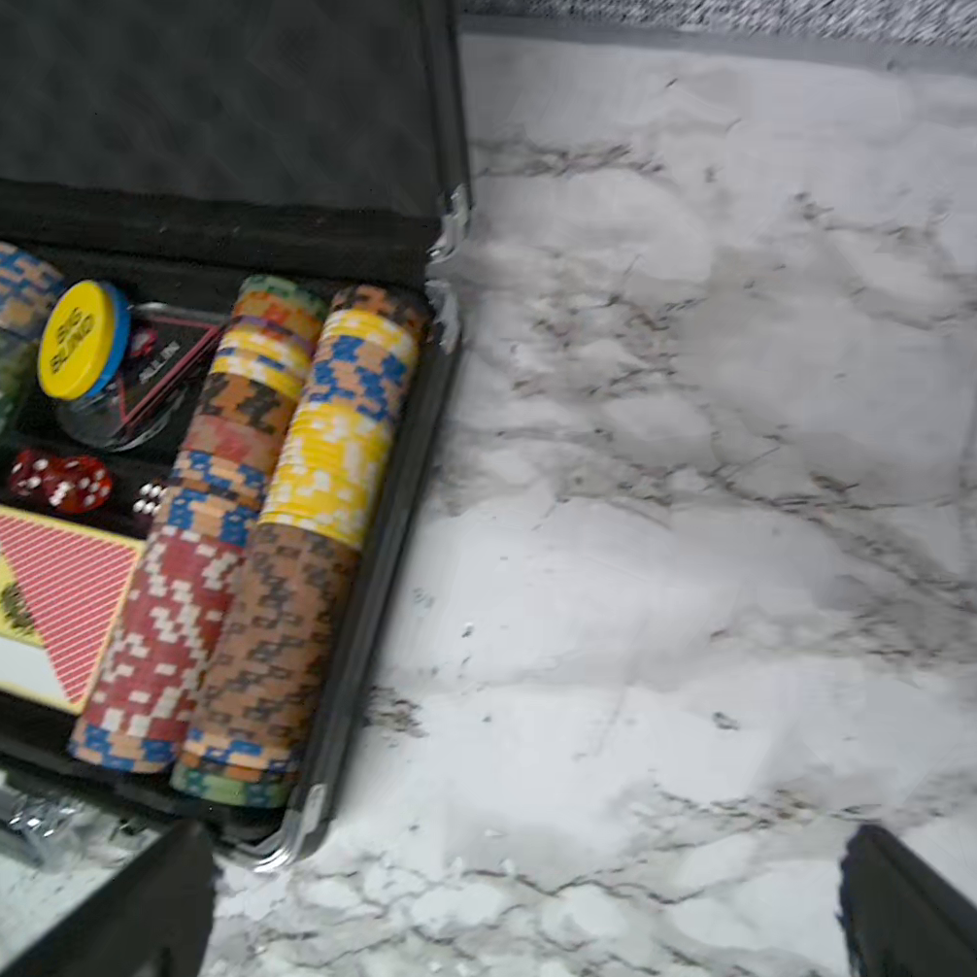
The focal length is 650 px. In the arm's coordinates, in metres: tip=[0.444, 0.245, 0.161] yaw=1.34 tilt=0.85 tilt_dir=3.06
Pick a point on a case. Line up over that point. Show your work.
Case: pixel (149, 64)
Where the gripper would land: (608, 821)
Error right in the picture: about -0.163 m
Error up in the picture: about 0.252 m
Picture right, in the arm's axes = (cos(yaw), sin(yaw)) = (cos(1.34), sin(1.34)) = (0.229, 0.973)
Picture up, in the arm's axes = (-sin(yaw), cos(yaw)) = (-0.973, 0.229)
Move = error right * picture right + error up * picture up = -0.163 * (0.229, 0.973) + 0.252 * (-0.973, 0.229) = (-0.283, -0.101) m
Goal = tip + move = (0.444, 0.245) + (-0.283, -0.101) = (0.161, 0.144) m
Distance to move = sqrt((-0.283)^2 + (-0.101)^2) = 0.300 m
Lined up before the move (within 0.02 m)? 0.300 >= 0.02, so no
